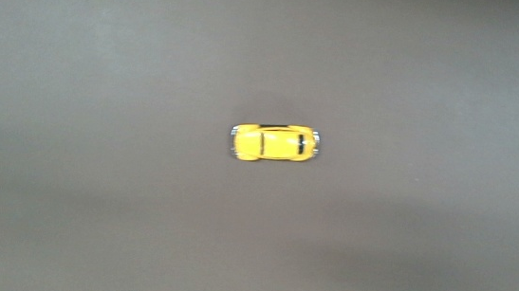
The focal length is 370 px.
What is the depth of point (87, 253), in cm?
52.0
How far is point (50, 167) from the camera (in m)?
0.502
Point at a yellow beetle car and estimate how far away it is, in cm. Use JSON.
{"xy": [278, 142], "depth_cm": 46.5}
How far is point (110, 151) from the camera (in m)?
0.498
